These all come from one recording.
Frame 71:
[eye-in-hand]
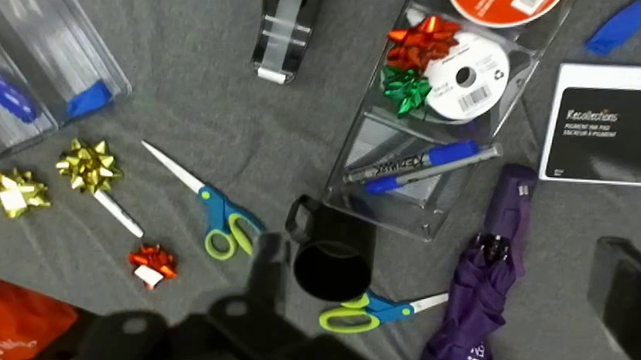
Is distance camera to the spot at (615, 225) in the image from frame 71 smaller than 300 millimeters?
No.
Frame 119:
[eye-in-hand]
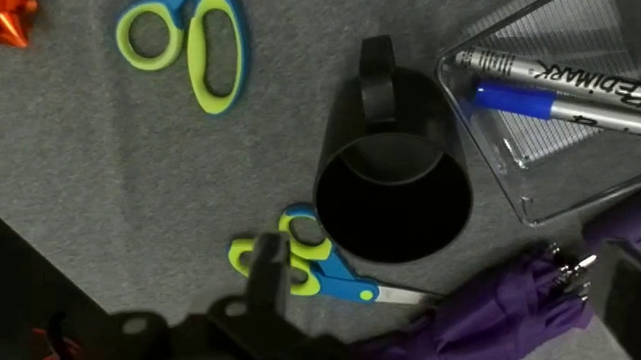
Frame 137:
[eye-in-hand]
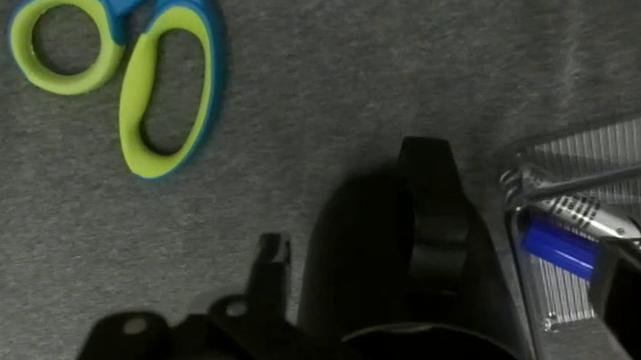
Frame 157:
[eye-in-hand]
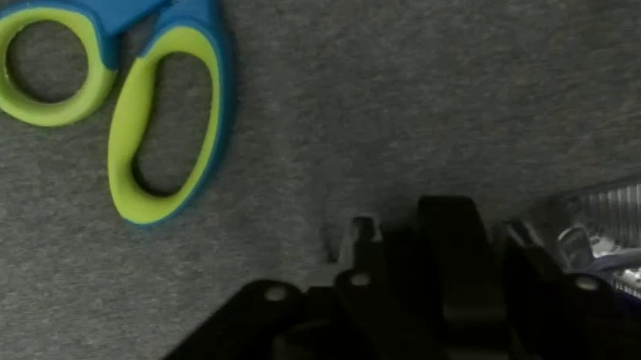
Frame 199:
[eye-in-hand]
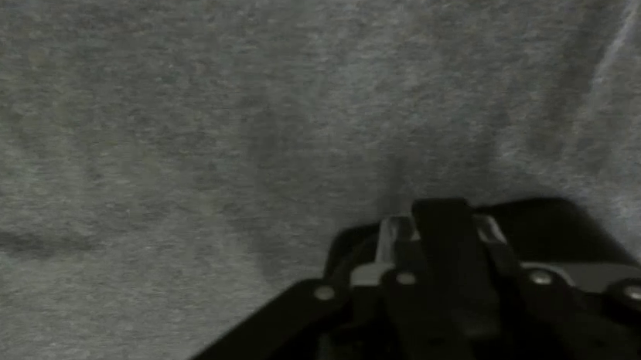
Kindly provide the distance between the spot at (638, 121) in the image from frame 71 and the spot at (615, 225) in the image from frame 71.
131 millimeters.
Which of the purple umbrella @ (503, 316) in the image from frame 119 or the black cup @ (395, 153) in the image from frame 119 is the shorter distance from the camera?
The black cup.
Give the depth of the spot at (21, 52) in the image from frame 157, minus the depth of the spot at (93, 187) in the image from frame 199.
-86 millimeters.
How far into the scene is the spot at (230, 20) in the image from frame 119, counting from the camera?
354 millimeters.
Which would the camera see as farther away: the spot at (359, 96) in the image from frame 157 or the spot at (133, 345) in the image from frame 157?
The spot at (133, 345) in the image from frame 157.
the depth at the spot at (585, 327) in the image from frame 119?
405 millimeters.
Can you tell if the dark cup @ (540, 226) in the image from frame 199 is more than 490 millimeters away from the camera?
No.
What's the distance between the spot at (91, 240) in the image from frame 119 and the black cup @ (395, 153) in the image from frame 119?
266 millimeters.
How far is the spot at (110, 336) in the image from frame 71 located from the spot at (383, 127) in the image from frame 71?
519 millimeters.
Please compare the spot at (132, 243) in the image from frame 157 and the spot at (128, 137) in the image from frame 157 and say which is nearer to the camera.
The spot at (128, 137) in the image from frame 157.
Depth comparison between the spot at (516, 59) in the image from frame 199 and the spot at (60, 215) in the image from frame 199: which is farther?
The spot at (60, 215) in the image from frame 199.
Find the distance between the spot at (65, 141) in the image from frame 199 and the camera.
267 millimeters.
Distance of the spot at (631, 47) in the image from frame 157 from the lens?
180 millimeters.
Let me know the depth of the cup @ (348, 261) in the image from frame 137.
183 millimeters.
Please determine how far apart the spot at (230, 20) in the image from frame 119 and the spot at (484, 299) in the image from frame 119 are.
262 millimeters.
